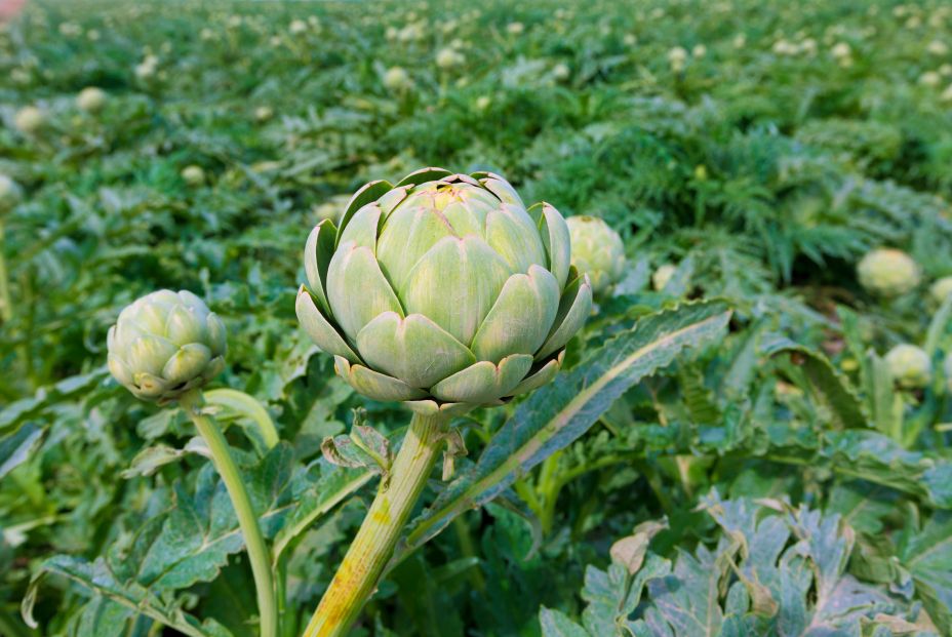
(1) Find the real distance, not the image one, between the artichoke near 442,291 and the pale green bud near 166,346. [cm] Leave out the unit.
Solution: 15.3
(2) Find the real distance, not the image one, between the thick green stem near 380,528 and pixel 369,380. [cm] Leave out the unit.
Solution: 7.0
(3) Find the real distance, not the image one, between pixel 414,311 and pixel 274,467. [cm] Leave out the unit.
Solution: 16.2
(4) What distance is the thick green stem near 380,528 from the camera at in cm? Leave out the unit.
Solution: 34.7
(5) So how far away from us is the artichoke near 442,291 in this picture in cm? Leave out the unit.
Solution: 30.8
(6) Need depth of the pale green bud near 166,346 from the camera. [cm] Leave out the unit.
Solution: 39.0
